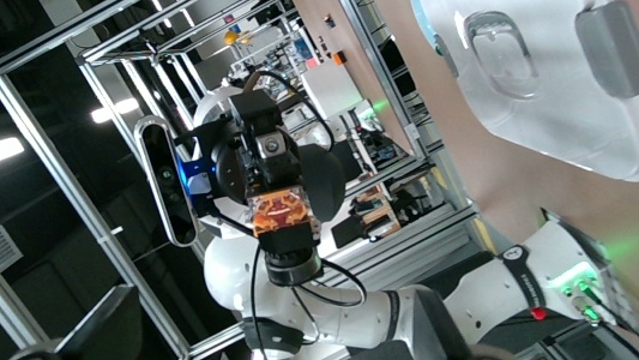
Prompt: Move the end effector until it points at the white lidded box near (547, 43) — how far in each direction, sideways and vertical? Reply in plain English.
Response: The alignment correction needed for the white lidded box near (547, 43) in the gripper's own frame is 206 mm to the right and 105 mm up.

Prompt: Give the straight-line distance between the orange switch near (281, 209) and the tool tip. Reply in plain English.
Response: The distance separating the orange switch near (281, 209) from the fingertips is 152 mm.

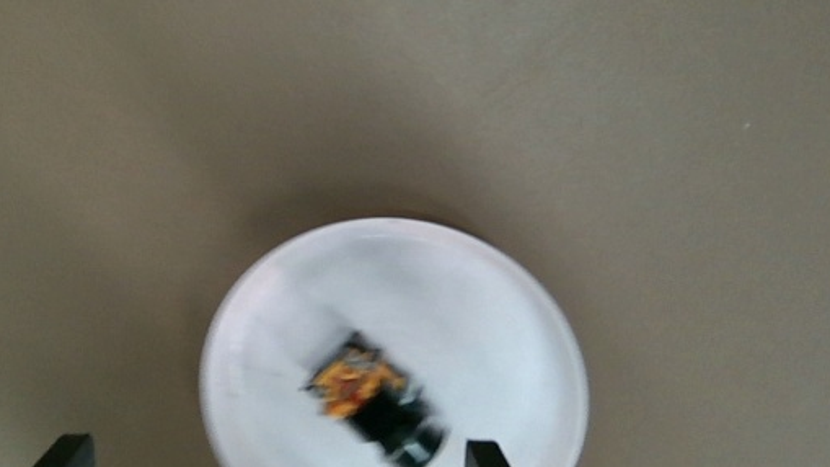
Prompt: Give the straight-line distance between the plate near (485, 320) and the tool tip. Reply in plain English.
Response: The distance separating the plate near (485, 320) from the fingertips is 167 mm.

